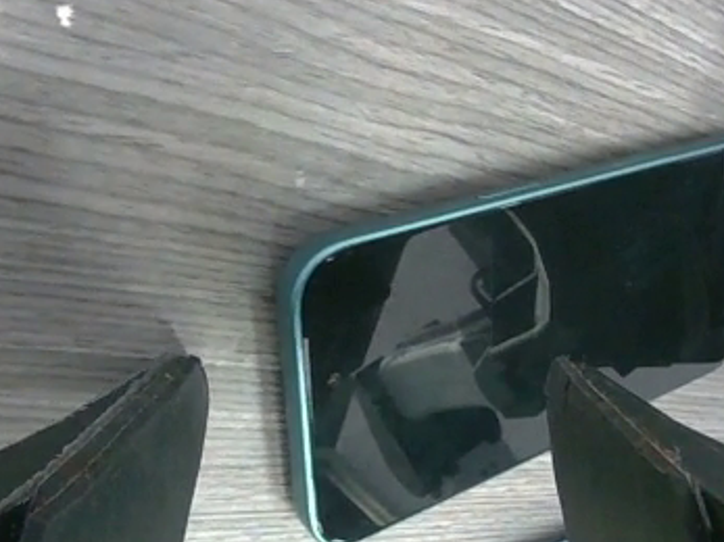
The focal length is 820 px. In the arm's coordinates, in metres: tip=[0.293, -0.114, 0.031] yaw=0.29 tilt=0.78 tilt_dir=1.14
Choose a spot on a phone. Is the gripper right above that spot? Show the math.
Phone: pixel (426, 322)
Going straight down, the gripper lands at: (330, 348)
Gap right in the image ≈ 0.023 m
Gap up in the image ≈ 0.000 m
Image right, in the arm's axes = (cos(yaw), sin(yaw)) = (cos(0.29), sin(0.29)) = (0.958, 0.286)
Image up, in the arm's axes = (-sin(yaw), cos(yaw)) = (-0.286, 0.958)
Move = gap right · image right + gap up · image up = 0.023 · (0.958, 0.286) + 0.000 · (-0.286, 0.958) = (0.022, 0.007) m
Goal = tip + move = (0.293, -0.114) + (0.022, 0.007) = (0.315, -0.107) m
Distance to move = √(0.022² + 0.007²) = 0.023 m
Lined up (within 0.02 m)? 0.023 ≥ 0.02, so no
